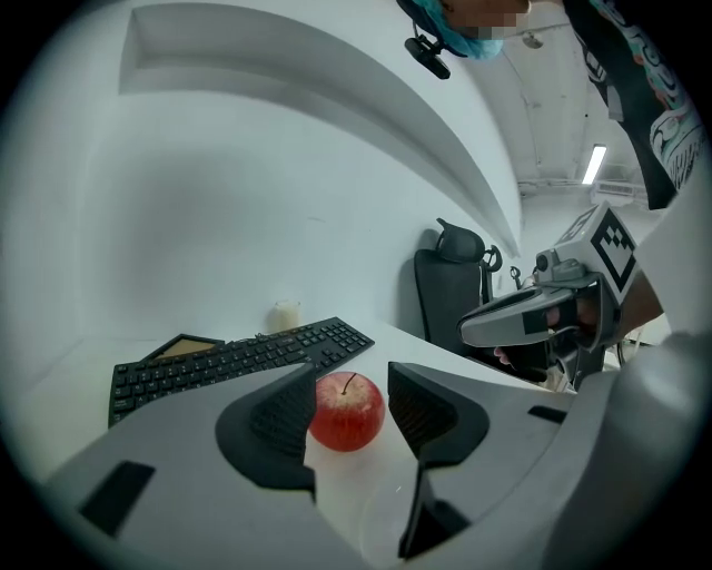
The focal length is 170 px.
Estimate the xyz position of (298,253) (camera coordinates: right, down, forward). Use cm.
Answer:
(-14.5, -7.6, 39.9)

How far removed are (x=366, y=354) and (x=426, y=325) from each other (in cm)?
37.9

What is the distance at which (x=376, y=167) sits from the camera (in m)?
0.50

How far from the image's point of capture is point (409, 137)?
0.56 metres

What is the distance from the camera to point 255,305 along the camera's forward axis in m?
0.35

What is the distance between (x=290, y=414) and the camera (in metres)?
0.07

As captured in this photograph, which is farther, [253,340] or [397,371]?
[253,340]

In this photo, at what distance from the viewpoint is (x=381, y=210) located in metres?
0.54

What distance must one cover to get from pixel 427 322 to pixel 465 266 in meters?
0.38

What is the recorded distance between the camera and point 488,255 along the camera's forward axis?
1.05 metres

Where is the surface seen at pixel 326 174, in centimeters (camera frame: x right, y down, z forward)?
(-8.3, -29.9, 40.5)

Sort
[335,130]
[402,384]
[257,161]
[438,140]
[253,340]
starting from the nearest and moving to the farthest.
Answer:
[402,384] < [253,340] < [257,161] < [335,130] < [438,140]

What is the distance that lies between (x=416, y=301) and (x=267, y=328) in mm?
602

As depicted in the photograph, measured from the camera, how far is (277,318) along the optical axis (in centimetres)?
36.0

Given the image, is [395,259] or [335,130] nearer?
[335,130]

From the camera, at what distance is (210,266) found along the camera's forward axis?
28.7 cm

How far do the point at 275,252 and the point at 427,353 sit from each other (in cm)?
43.0

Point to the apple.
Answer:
(346,411)
